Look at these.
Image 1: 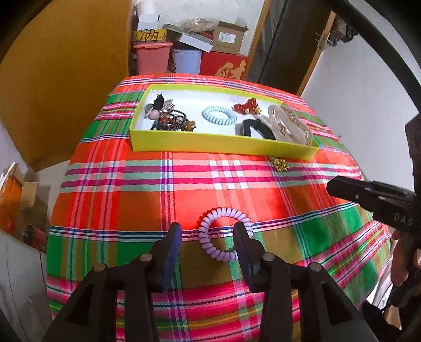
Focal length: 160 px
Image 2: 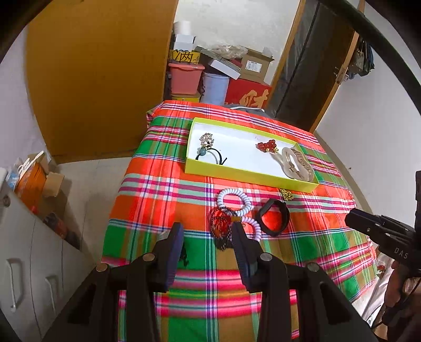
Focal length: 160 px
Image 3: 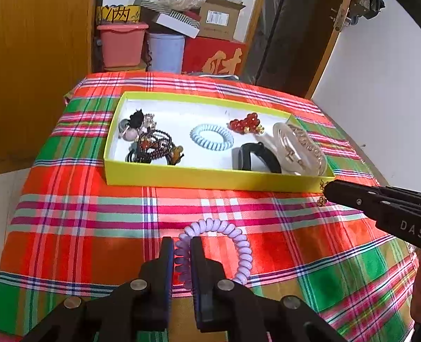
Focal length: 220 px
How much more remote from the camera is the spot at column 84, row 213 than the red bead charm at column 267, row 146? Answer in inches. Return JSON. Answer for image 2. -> {"result_in": 11.4}
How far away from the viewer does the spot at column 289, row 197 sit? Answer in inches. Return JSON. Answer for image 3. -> {"result_in": 9.9}
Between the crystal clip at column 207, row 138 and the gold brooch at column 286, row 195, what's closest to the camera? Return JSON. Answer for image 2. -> {"result": "gold brooch"}
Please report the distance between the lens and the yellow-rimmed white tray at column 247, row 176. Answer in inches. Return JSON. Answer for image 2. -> {"result_in": 10.7}
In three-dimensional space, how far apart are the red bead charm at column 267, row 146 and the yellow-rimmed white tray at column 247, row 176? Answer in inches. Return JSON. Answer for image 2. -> {"result_in": 5.2}
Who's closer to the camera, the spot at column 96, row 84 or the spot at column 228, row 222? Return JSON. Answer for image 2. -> {"result": "spot at column 228, row 222"}
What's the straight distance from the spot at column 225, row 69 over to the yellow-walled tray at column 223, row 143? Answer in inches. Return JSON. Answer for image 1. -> {"result_in": 44.7}
